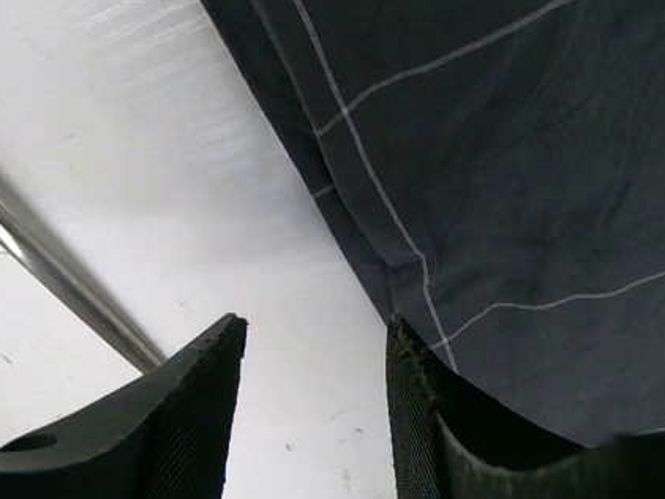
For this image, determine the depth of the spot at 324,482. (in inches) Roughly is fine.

11

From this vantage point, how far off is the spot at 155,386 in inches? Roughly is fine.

4

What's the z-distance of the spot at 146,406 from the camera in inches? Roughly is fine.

4

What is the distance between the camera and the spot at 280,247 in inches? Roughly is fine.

7

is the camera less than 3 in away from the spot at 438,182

nope

